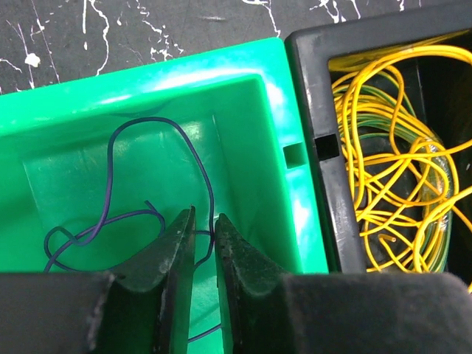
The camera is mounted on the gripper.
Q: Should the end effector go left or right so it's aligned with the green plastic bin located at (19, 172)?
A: Left!
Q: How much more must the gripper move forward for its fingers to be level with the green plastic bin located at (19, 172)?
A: 1.5 centimetres ahead.
